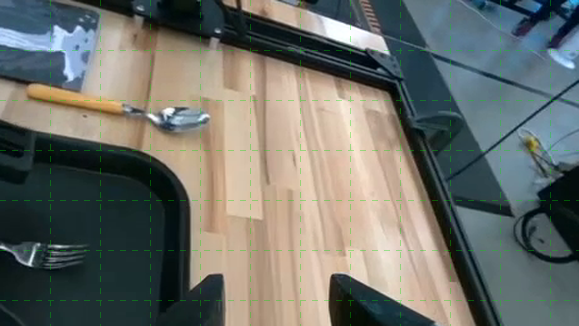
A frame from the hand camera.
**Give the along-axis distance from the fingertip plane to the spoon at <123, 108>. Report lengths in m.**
0.386

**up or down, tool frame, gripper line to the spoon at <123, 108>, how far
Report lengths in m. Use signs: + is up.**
0.010

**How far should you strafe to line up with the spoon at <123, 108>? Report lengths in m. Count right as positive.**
-0.148

